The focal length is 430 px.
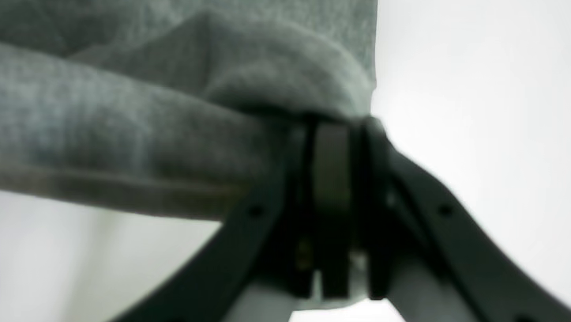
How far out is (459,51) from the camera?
28.7cm

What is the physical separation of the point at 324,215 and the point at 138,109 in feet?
0.222

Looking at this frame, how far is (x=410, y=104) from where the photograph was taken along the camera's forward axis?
27.8 cm

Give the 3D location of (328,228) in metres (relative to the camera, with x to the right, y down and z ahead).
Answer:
(0.010, 0.014, 0.092)

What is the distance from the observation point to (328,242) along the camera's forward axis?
3.66 inches

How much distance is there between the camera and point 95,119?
129 millimetres

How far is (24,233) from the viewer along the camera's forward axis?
22.5 centimetres

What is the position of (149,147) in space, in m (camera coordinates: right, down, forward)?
(-0.037, -0.004, 0.130)

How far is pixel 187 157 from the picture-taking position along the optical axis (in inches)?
5.10

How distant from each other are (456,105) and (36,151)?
24.5cm

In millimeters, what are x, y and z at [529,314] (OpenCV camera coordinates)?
(34, 21, 55)

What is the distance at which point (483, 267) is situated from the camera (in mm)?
65

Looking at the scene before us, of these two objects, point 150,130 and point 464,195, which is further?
point 464,195

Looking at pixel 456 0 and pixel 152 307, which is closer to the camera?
pixel 152 307

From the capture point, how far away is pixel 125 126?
0.424ft

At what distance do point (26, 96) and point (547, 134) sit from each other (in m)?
0.325

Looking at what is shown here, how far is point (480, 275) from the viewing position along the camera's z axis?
0.063 meters

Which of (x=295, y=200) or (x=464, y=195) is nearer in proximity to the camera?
(x=295, y=200)

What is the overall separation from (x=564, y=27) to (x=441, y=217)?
0.318 m

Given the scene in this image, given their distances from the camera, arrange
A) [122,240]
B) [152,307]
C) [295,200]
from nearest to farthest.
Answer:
[152,307]
[295,200]
[122,240]

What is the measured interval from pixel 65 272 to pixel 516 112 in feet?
0.983

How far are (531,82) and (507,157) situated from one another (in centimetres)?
6.1

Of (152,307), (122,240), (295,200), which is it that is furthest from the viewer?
(122,240)
